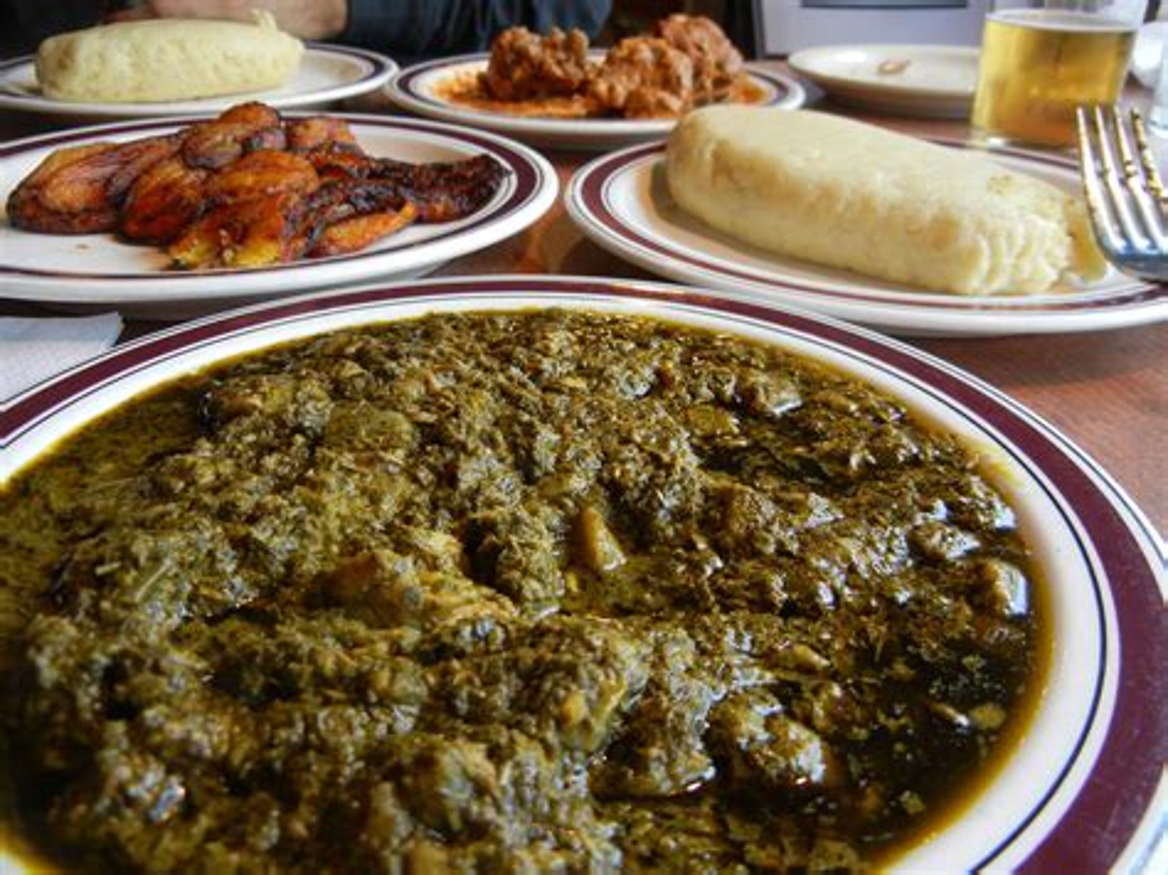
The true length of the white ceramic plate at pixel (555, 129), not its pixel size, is 21.6 centimetres.
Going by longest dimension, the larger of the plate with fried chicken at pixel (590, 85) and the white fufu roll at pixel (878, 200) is the plate with fried chicken.
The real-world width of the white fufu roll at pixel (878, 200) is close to 5.7 centimetres.
